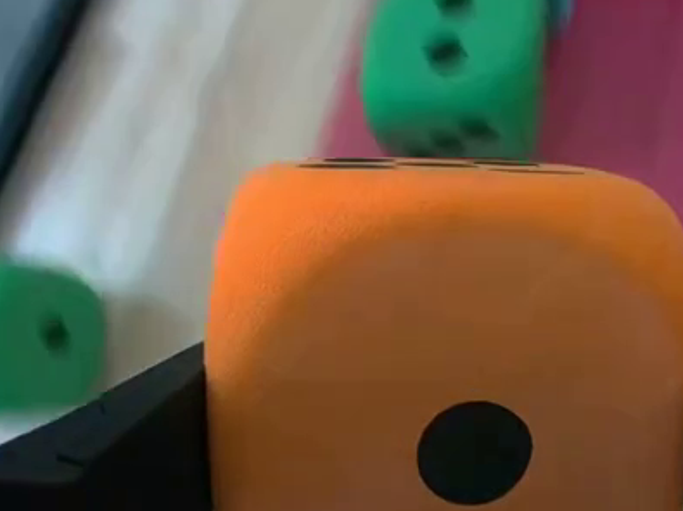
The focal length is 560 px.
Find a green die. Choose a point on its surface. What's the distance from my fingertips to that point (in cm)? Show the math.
Where the fingertips would meet: pixel (447, 349), depth ≈ 11.0 cm
Green die: pixel (453, 49), depth ≈ 24.2 cm
Forward = object depth - fingertip depth = 24.2 - 11.0 = 13.2 cm
Right of the fingertips ≈ 1.5 cm
Down from the fingertips ≈ -10.7 cm
Straight-line distance = sqrt(forward^2 + right^2 + down^2) = sqrt(13.2^2 + 1.5^2 + (-10.7)^2) = 17.1 cm
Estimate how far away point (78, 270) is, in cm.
35.2
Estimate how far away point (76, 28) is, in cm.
41.1
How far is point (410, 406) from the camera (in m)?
0.079
